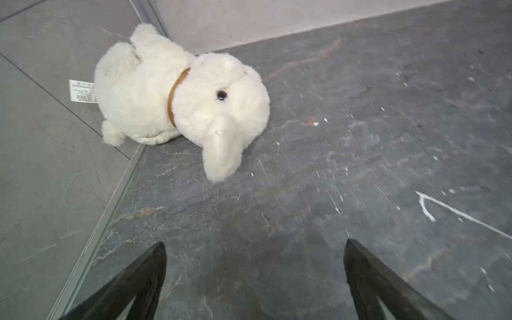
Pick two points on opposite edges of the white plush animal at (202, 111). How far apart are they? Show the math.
Real size ≈ 23.3 cm
Edges: (95, 71), (260, 133)
Size in the image = sqrt((260 - 95)^2 + (133 - 71)^2) = 176 px
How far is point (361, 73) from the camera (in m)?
0.293
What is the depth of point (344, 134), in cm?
23.2
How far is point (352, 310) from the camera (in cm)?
13.9
